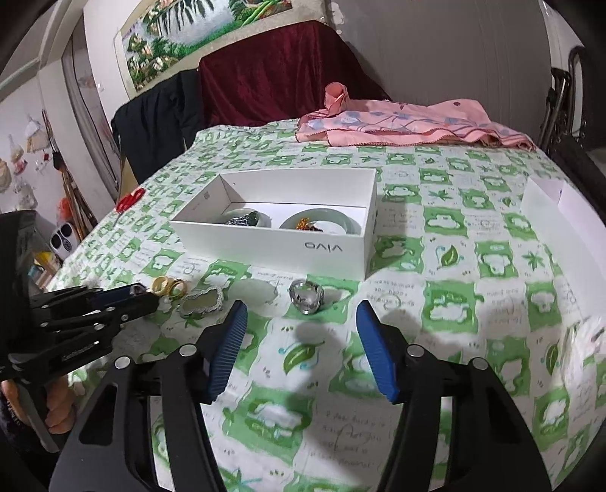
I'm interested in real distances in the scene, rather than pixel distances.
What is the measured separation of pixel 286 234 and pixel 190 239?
0.113 m

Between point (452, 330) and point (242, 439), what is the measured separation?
145mm

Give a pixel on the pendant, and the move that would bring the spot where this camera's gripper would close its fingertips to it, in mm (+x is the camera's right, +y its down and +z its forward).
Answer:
(203, 300), offset (-83, 6, 50)

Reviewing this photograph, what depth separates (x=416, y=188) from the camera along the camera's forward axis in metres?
0.240

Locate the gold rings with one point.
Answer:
[169,287]

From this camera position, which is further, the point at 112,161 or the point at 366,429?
the point at 112,161

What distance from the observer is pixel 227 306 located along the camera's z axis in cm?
17.4

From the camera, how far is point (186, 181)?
1.324ft

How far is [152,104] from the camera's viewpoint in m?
0.687

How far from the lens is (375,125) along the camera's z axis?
0.381 m

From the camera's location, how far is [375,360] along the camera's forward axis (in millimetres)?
76

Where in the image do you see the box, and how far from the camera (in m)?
(280,242), 0.168 m

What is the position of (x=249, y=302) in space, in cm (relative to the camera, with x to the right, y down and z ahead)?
(-4.0, 4.1, 17.2)

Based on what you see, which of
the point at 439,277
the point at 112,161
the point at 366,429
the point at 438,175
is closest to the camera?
the point at 366,429

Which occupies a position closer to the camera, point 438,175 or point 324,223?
point 324,223

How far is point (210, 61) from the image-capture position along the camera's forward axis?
500mm

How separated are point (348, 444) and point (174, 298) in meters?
0.183

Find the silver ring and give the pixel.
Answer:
(306, 296)

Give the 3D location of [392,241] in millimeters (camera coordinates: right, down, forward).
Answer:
(78, -7, 190)

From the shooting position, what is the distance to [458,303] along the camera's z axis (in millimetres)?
133

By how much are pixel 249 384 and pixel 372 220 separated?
0.503 ft
